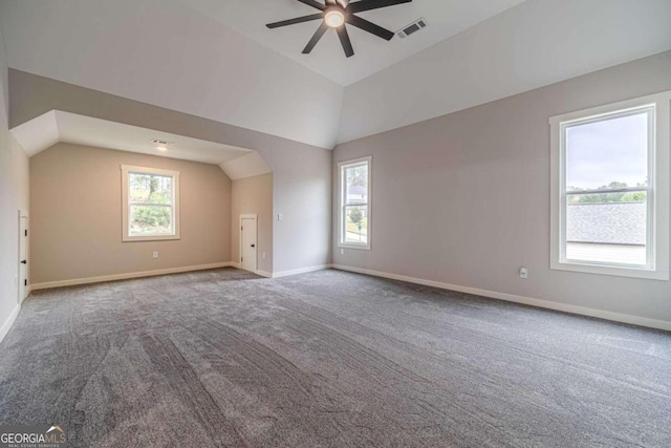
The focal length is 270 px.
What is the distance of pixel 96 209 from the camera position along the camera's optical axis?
5.37 metres

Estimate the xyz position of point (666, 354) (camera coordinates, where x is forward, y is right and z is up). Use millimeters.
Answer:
(2578, 3147, -1237)

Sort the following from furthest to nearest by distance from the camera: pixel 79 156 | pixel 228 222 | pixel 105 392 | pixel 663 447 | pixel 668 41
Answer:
pixel 228 222
pixel 79 156
pixel 668 41
pixel 105 392
pixel 663 447

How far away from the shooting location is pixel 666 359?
8.15 ft

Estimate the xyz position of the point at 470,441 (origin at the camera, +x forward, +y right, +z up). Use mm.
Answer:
(1554, 772, -1244)

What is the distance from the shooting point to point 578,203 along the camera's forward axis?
3.71 m

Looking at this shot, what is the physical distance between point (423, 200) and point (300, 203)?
9.02ft

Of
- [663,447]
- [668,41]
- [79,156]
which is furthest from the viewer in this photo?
[79,156]

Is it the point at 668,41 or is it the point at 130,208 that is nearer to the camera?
the point at 668,41

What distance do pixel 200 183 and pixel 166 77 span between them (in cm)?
324

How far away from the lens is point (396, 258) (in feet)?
18.7

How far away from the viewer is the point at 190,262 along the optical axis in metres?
6.67

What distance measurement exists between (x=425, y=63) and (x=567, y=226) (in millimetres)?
3202

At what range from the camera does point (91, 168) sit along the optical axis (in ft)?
17.4

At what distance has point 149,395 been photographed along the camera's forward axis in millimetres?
1939

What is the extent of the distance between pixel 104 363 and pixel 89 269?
4.06 metres

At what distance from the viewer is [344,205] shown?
22.4ft

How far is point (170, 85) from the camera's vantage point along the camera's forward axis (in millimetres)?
3986

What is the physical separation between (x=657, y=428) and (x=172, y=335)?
398cm

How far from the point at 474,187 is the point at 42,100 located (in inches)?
243

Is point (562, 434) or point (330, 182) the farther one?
point (330, 182)

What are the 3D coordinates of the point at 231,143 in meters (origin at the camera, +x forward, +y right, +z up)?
(5.15, -1.98, 1.53)

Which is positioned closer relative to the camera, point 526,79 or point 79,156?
point 526,79
